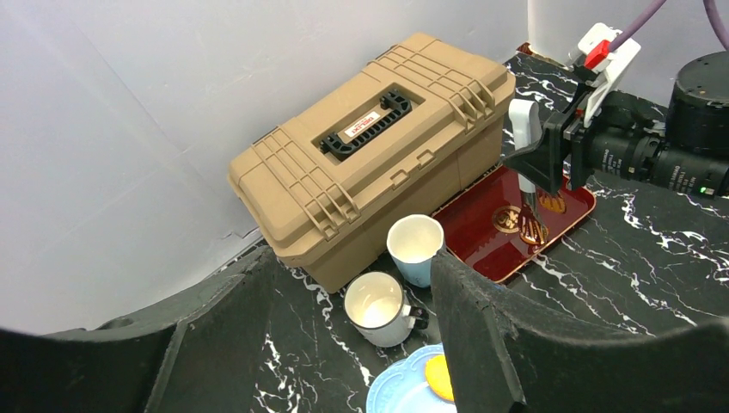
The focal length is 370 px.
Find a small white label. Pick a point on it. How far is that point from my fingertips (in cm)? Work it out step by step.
Where the fingertips would meet: at (351, 254), depth ≈ 14.9 cm
Small white label: at (363, 124), depth ≈ 58.1 cm
Forward = object depth − fingertip depth = 58.1 − 14.9 = 43.2 cm
Right of the fingertips ≈ 1.1 cm
Down from the fingertips ≈ -15.1 cm
Straight-line distance = √(forward² + right² + down²) = √(43.2² + 1.1² + (-15.1)²) = 45.8 cm
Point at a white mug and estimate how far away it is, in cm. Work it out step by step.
Location: (383, 316)
Edges: (354, 280), (406, 336)
Apparent size = √((406 − 354)² + (336 − 280)²) = 76 px
True size ≈ 11.3 cm
Distance from the camera = focal length × true size ÷ apparent size = 370 × 11.3 ÷ 76 = 55.0 cm
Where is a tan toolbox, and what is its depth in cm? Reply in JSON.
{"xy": [363, 163], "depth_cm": 50.9}
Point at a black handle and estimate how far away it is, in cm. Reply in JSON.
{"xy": [393, 101], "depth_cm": 57.0}
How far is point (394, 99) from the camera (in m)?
0.57
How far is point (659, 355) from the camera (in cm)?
4.1
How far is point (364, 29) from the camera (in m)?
0.68
